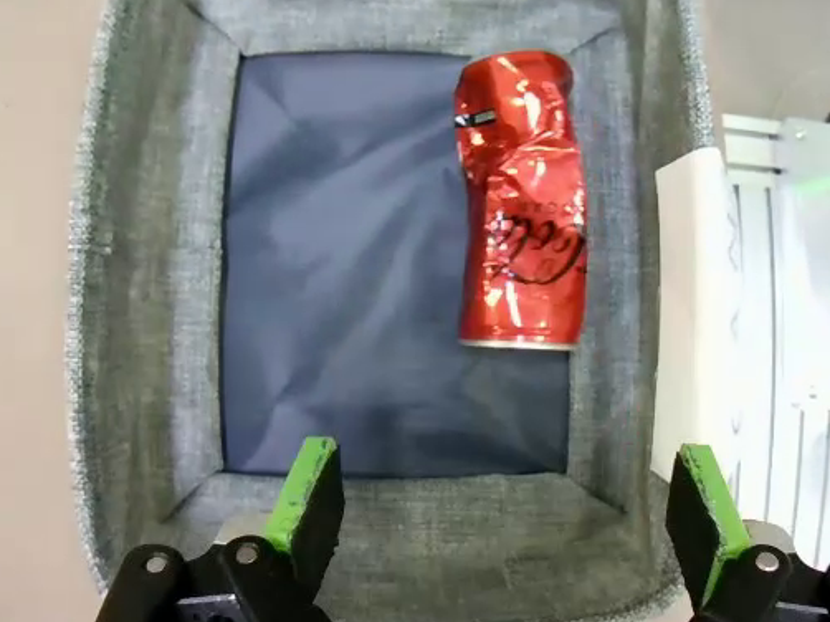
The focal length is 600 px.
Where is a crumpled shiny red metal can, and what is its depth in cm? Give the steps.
Position in the image: (523, 200)
Endpoints: (518, 51), (525, 348)
Size in the image = √((525 − 518)² + (348 − 51)²) = 297 px
Actual size ≈ 11.7 cm
Distance from the camera = focal length × actual size ÷ size in the image = 600 × 11.7 ÷ 297 = 23.6 cm
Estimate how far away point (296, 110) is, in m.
0.265
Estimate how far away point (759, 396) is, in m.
0.422
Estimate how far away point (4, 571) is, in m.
0.251
